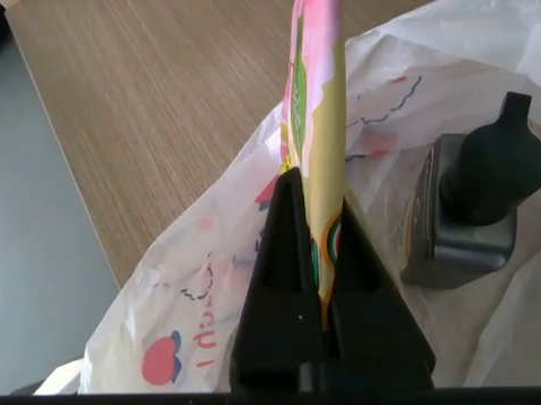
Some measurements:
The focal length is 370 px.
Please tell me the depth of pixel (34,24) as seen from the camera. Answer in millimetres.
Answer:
I'd estimate 415 mm.
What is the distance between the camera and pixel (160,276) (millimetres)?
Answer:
It's about 223 mm away.
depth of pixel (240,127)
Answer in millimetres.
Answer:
About 311 mm.
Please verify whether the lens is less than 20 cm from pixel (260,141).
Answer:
no
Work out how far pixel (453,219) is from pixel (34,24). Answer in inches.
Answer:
roughly 18.9 in
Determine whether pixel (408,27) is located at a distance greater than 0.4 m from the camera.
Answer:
no
